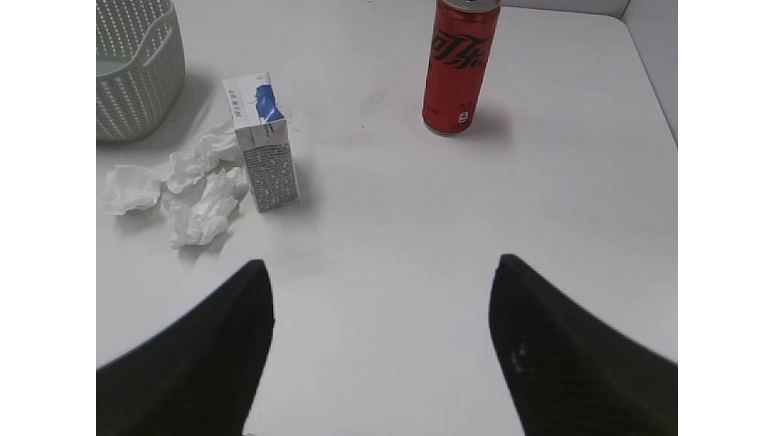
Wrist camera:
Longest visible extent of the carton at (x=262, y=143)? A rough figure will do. around 11 cm
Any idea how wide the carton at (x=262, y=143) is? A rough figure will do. around 4 cm
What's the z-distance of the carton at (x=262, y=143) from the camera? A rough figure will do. around 34 cm
